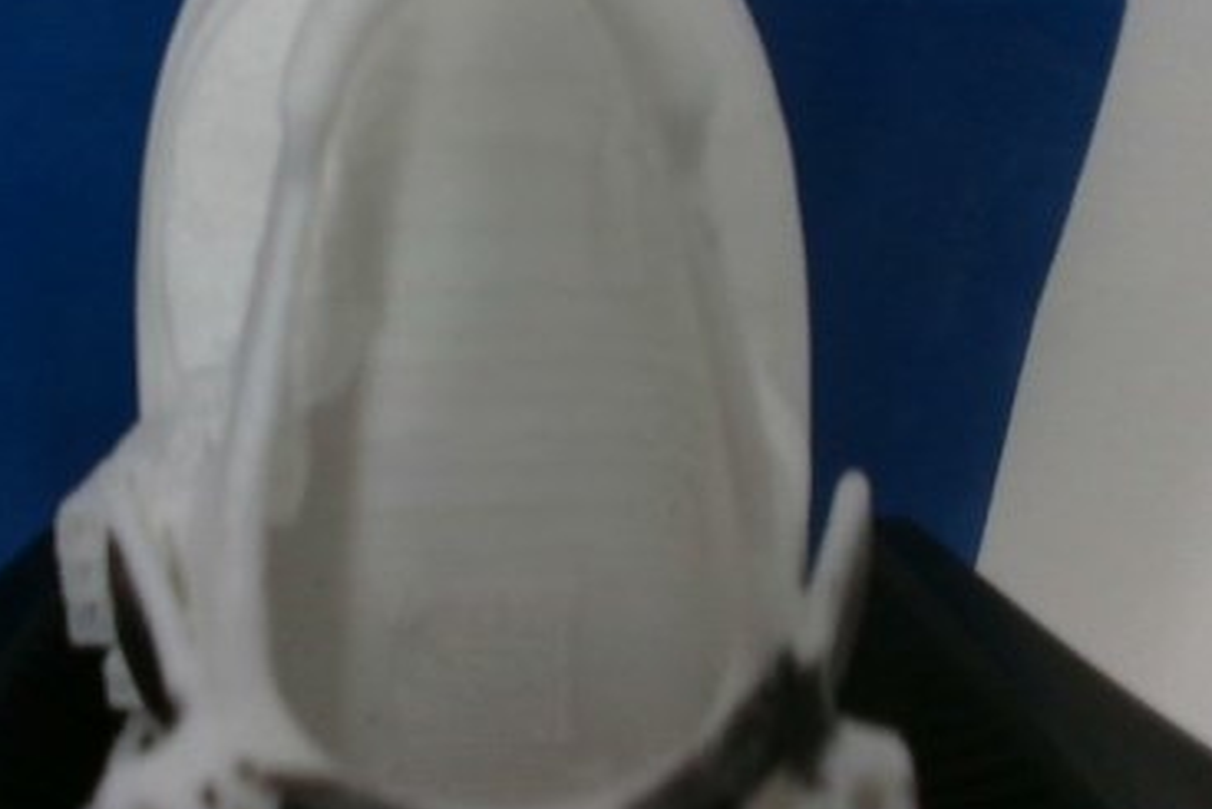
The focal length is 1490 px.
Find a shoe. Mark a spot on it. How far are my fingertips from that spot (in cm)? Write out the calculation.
Where the fingertips would meet: at (506, 651), depth ≈ 11.9 cm
Shoe: at (460, 619), depth ≈ 10.7 cm
Forward = object depth − fingertip depth = 10.7 − 11.9 = -1.2 cm
Right of the fingertips ≈ -0.4 cm
Down from the fingertips ≈ -0.6 cm
Straight-line distance = √(forward² + right² + down²) = √((-1.2)² + (-0.4)² + (-0.6)²) = 1.4 cm
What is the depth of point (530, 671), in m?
0.106
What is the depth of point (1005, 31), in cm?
11.9
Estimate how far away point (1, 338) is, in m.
0.123
